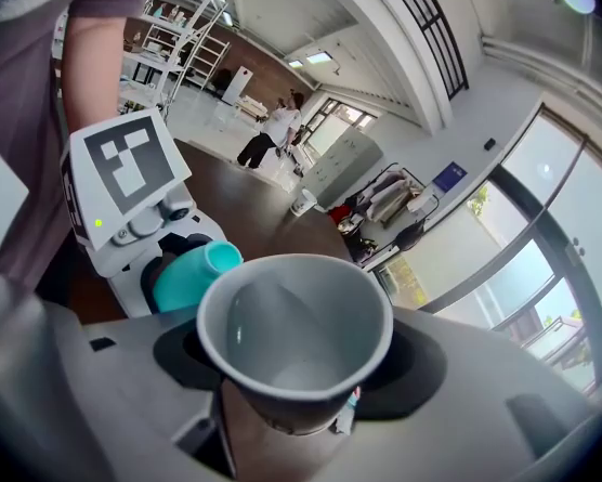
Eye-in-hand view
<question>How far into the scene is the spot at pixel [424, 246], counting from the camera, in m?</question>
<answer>2.148 metres</answer>
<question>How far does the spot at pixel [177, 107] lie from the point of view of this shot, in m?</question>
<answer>2.352 metres</answer>
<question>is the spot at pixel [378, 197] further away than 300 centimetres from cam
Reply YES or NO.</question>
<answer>NO</answer>
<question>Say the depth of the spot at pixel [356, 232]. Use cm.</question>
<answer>256.4 centimetres</answer>
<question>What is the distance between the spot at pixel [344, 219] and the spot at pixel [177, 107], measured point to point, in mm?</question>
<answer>4329 millimetres</answer>
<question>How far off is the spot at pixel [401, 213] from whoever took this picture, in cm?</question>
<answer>219.2 centimetres</answer>
